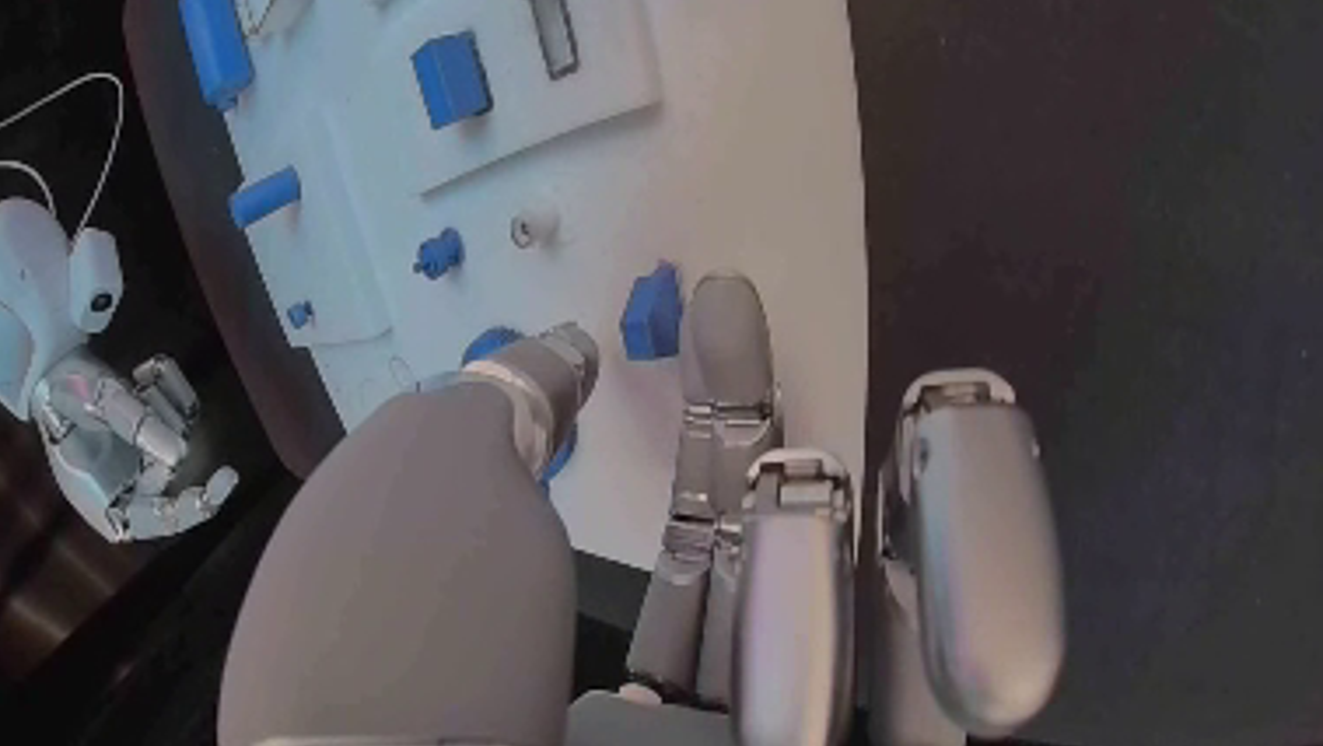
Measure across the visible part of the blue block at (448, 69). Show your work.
Physical size ~ 2.2 cm
Opposite edges: (440, 40), (463, 118)
Size in pixels = sqrt((463 - 440)**2 + (118 - 40)**2) = 81 px
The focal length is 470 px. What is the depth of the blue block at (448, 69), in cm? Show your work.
Depth = focal length * physical size / size in pixels = 470 * 2.2 / 81 = 12.8 cm
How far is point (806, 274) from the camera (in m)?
0.128
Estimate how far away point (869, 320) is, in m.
0.126
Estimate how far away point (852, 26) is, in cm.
9.1
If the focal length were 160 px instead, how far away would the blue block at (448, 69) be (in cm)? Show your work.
Depth = focal length * physical size / size in pixels = 160 * 2.2 / 81 = 4.3 cm
